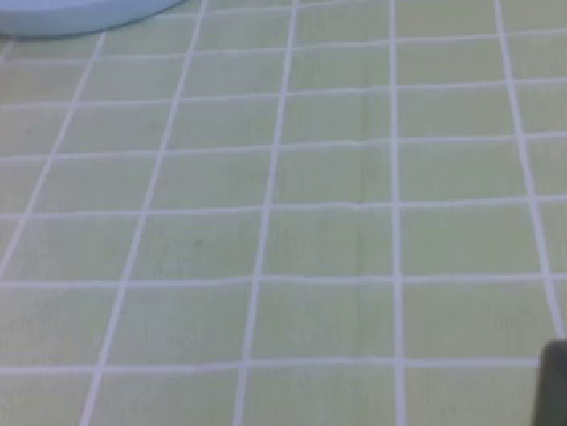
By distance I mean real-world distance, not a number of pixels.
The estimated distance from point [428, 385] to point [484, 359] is 2.0 centimetres.
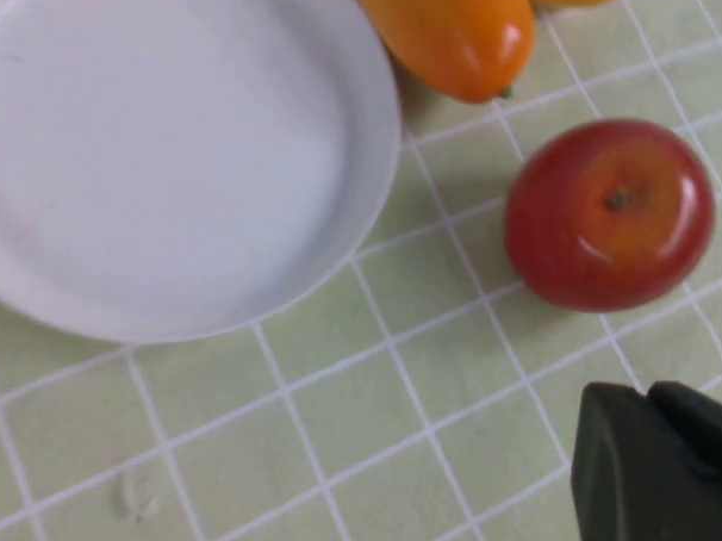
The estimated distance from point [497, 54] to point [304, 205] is 9.9 centimetres.
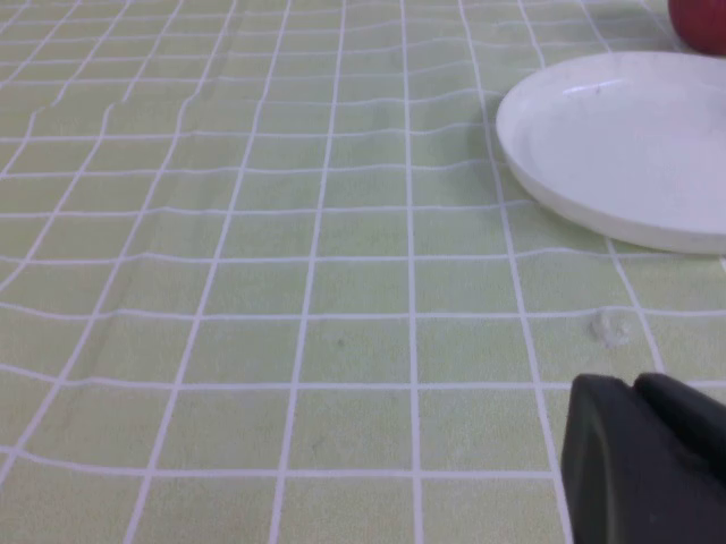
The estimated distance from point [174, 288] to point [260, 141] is 13.9 centimetres.
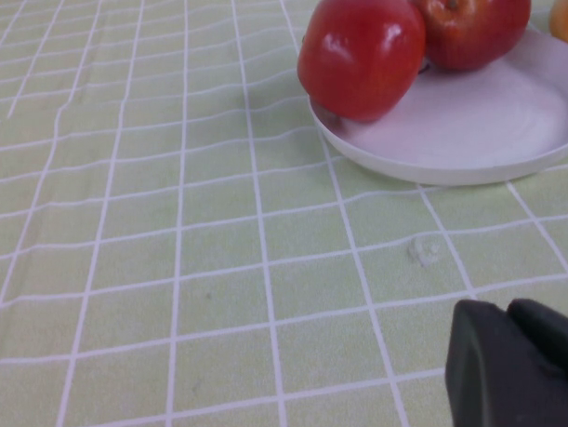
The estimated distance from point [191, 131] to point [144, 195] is 7.5 centimetres.
